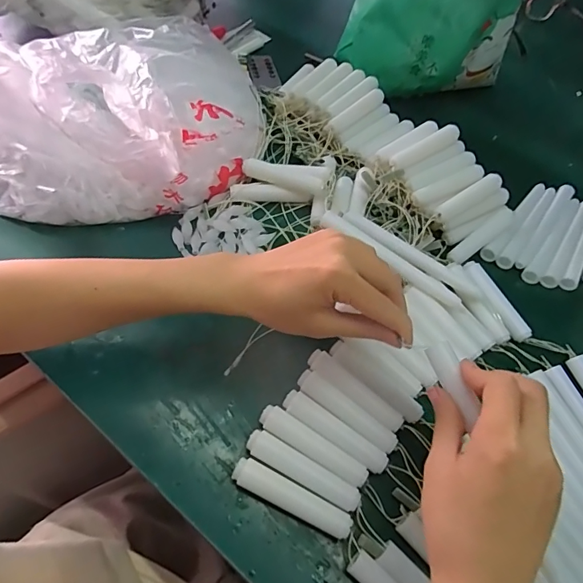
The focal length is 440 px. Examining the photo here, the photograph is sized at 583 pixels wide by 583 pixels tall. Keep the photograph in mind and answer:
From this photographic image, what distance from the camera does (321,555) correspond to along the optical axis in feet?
0.984

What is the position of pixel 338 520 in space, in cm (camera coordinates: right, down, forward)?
(3.2, 15.8, 30.2)

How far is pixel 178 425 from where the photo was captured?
34.2 centimetres

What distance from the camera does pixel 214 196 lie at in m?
0.472

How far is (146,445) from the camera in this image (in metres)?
0.331

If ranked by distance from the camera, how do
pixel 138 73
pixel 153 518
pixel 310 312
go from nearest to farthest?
pixel 310 312 < pixel 138 73 < pixel 153 518

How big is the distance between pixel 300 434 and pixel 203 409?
0.082m

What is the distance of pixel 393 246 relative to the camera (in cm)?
42.9

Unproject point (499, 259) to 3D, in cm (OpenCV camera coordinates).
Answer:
(21.5, -3.3, 45.2)

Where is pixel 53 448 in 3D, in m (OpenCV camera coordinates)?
(-0.345, 0.227, 0.636)

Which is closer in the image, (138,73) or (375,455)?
(375,455)

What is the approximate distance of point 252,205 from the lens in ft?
1.546

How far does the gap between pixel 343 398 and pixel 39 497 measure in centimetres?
50.2

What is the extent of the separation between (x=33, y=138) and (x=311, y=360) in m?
0.321

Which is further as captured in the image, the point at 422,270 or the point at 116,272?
the point at 422,270

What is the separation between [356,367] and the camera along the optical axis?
369 mm

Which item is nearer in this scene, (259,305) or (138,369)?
(259,305)

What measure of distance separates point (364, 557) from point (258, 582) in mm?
72

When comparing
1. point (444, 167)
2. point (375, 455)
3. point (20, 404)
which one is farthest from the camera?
point (20, 404)

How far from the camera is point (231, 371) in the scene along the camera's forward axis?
1.210 feet

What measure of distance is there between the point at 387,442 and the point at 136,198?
332 millimetres

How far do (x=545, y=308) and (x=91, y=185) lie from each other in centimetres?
47.4

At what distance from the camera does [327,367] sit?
14.36 inches
